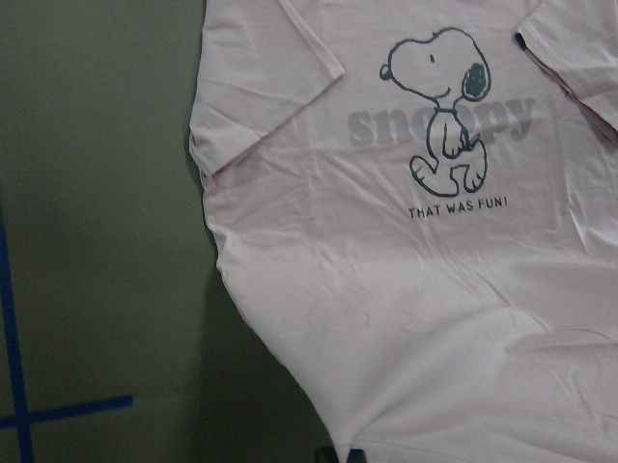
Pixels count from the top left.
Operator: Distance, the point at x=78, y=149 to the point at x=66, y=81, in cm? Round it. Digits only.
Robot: 6
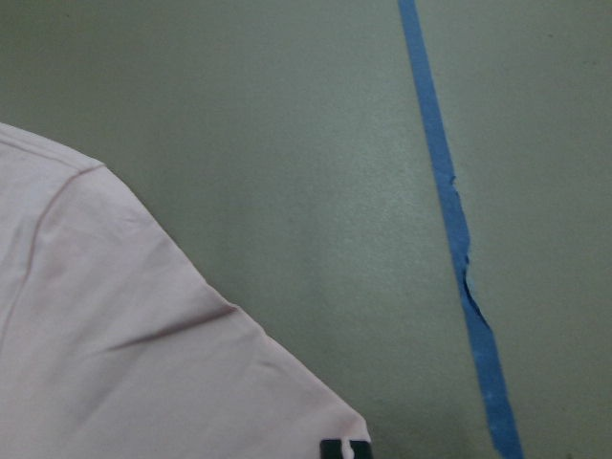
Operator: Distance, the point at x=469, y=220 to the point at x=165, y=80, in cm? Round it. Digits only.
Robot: 19
